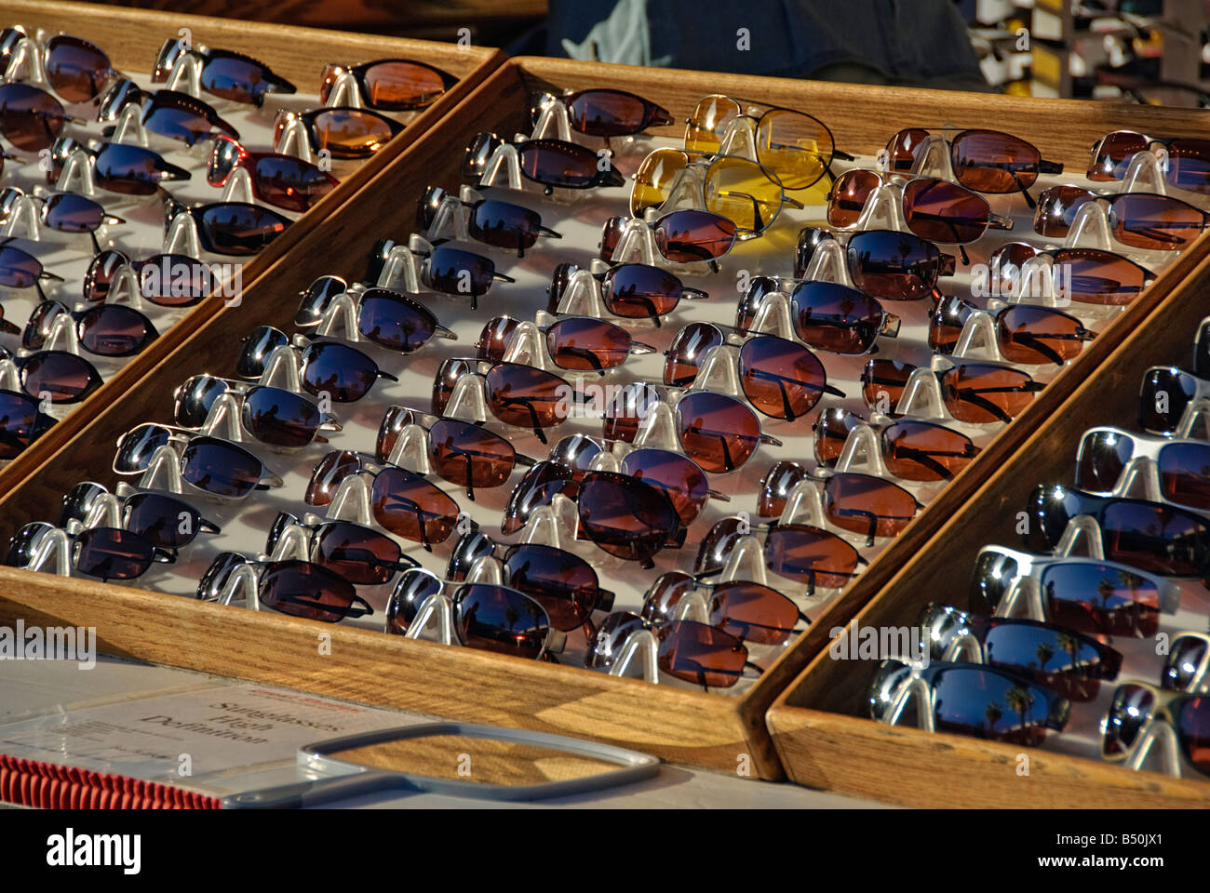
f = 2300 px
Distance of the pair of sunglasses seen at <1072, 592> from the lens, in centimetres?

Around 148.8 centimetres

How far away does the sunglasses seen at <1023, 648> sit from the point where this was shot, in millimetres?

Around 1445 millimetres

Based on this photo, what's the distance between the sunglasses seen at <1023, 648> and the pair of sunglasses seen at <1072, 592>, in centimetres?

Around 6.8 centimetres

